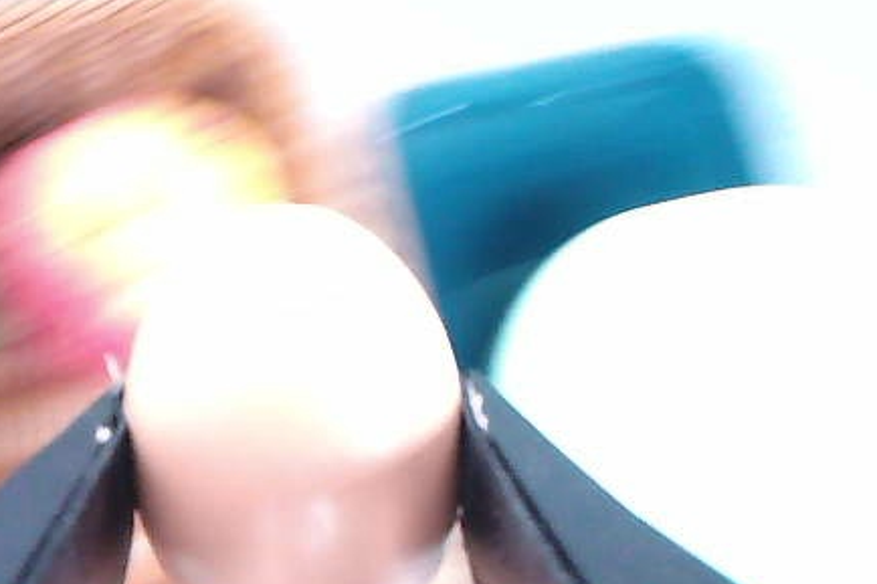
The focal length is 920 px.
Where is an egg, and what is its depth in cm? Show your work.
Position in the image: (294, 374)
Opposite edges: (132, 436), (457, 436)
Size in pixels = 457 - 132 = 325 px
Real size ≈ 3.8 cm
Distance = focal length × real size / size in pixels = 920 × 3.8 / 325 = 10.8 cm
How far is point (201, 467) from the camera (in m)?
0.100
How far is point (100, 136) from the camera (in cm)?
24.6
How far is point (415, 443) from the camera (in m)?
0.101
